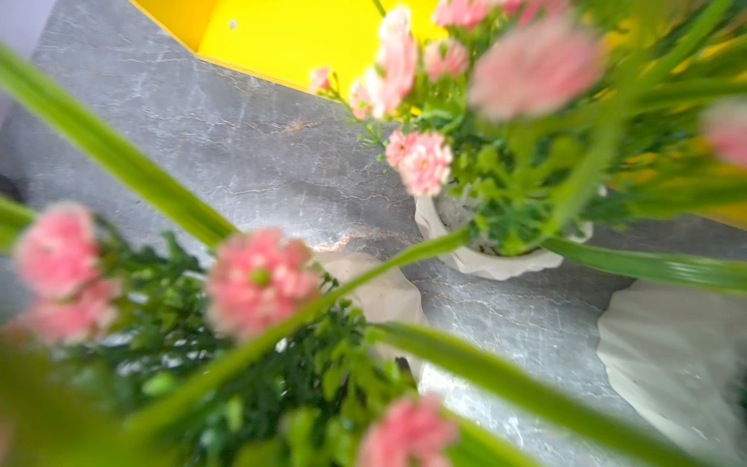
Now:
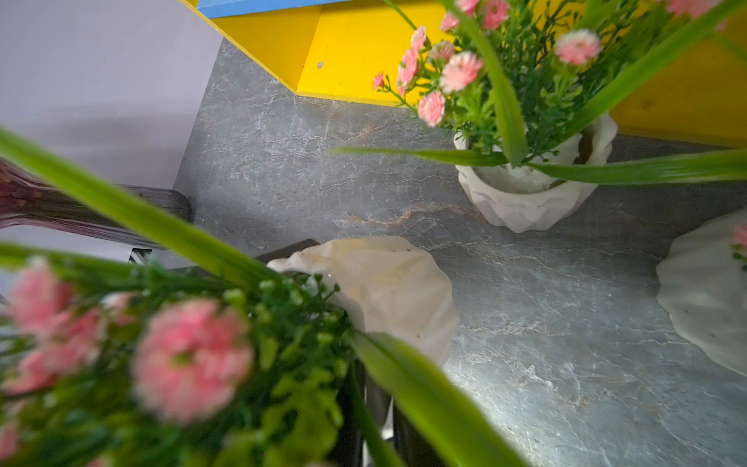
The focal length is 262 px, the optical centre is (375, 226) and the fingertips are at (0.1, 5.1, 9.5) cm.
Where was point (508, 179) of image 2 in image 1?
[479, 240]
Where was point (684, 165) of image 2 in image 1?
[706, 270]
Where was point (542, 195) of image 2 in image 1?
[517, 264]
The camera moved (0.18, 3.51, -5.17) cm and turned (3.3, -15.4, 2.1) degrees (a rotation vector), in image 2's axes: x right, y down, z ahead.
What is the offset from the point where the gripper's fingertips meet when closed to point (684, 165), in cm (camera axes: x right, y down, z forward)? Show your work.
In image 1: (706, 270)
Lens distortion: small
Corrected for the turn = (706, 270) rotated by (-3.3, 15.4, -2.1) degrees = (1006, 296)
Shift in x = 1006 − 684 = 322 px
Pixels from centre = 1006 − 375 = 631 px
Depth = (focal length × move right − pixels from centre × move ahead) ÷ shift = (262 × 0.18 − 631 × (-5.17)) ÷ 322 = (47.16 − (-3262.27)) ÷ 322 = 3309.43 ÷ 322 = 10.3 cm
Right of the camera = (x − centre x) × depth ÷ focal length = (684 − 375) × 10.3 ÷ 262 = 12.1 cm
Down from the camera = (y − centre y) × depth ÷ focal length = (165 − 226) × 10.3 ÷ 262 = -2.4 cm
Offset = (right, down, depth) − fingertips = (12.1, -2.4, 10.3) − (0.1, 5.1, 9.5) = (12.0, -7.5, 0.8) cm
Between the fingers? no
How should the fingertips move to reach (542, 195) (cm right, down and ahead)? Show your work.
In image 1: (517, 264)
Lens distortion: small
Corrected for the turn = (517, 264) rotated by (-3.3, 15.4, -2.1) degrees = (631, 282)
Shift in x = 631 − 542 = 89 px
Pixels from centre = 631 − 375 = 256 px
Depth = (focal length × move right − pixels from centre × move ahead) ÷ shift = (262 × 0.18 − 256 × (-5.17)) ÷ 89 = (47.16 − (-1323.52)) ÷ 89 = 1370.68 ÷ 89 = 15.4 cm
Right of the camera = (x − centre x) × depth ÷ focal length = (542 − 375) × 15.4 ÷ 262 = 9.8 cm
Down from the camera = (y − centre y) × depth ÷ focal length = (195 − 226) × 15.4 ÷ 262 = -1.8 cm
Offset = (right, down, depth) − fingertips = (9.8, -1.8, 15.4) − (0.1, 5.1, 9.5) = (9.7, -6.9, 5.9) cm
Between the fingers? no
